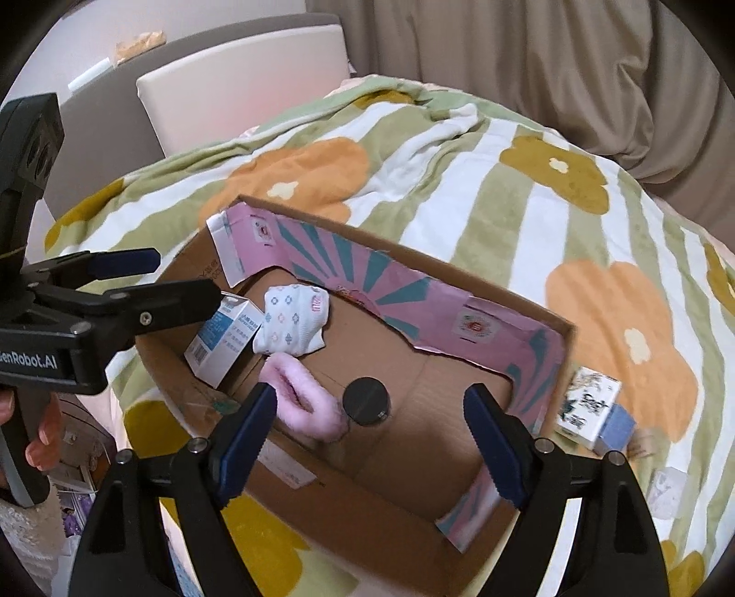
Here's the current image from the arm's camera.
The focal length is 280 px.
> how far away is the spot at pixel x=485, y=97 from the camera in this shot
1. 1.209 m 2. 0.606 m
2
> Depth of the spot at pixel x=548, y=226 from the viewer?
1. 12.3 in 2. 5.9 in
1
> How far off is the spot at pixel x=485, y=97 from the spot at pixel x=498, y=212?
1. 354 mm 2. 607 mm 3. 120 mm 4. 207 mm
2
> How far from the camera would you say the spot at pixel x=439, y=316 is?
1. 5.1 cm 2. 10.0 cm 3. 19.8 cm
3
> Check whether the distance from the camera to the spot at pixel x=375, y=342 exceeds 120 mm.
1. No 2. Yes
2
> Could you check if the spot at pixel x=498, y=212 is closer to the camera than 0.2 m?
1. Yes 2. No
2
